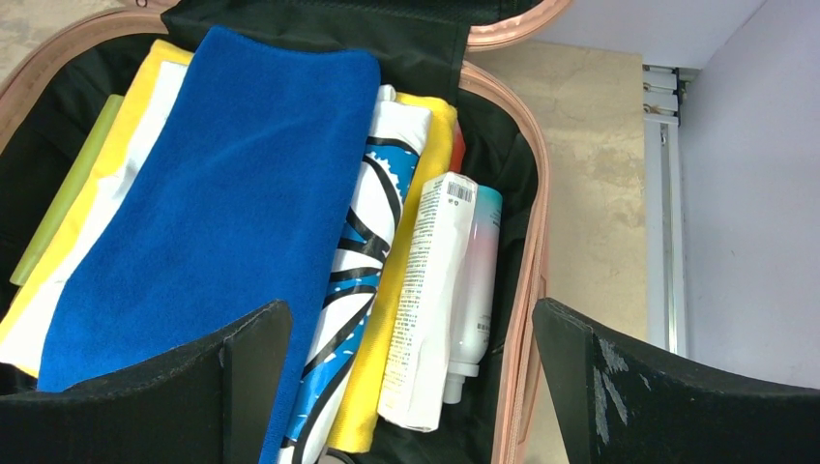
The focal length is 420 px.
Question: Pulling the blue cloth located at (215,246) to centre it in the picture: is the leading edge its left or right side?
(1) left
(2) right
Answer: (2)

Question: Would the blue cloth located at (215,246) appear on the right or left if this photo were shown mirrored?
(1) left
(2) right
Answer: (2)

